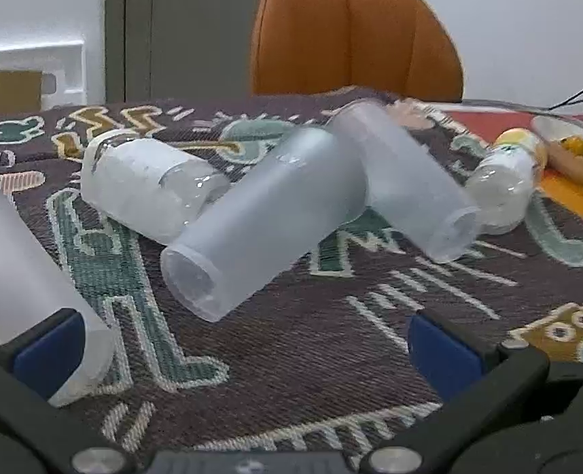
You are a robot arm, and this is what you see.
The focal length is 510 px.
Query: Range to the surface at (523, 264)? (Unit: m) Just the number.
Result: 0.40
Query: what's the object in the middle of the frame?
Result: It's a frosted, translucent cylinder that looks like a plastic tube or container.
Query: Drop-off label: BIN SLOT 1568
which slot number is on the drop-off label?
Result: Slot 1568
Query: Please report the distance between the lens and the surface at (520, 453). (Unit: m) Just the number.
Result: 0.06
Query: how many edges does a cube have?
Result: 12 edges
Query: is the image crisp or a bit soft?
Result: It's a bit soft, with fine detail smeared.
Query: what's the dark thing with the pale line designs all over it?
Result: It's a patterned cloth spread out under the other items.
